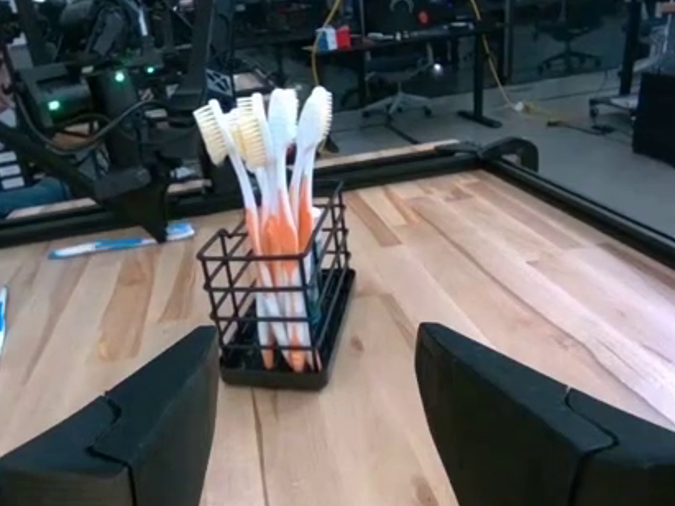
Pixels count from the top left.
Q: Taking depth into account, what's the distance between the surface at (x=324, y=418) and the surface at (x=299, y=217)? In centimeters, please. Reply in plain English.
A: About 12.7 cm apart.
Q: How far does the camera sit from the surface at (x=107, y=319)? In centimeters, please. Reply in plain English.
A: The depth is 47.5 cm.
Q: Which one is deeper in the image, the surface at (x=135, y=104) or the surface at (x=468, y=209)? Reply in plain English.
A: It would be the surface at (x=468, y=209).
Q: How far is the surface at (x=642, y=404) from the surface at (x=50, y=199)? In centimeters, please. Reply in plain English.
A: Around 174.7 cm, point to point.
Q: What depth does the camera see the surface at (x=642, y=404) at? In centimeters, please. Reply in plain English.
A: About 33.0 cm.
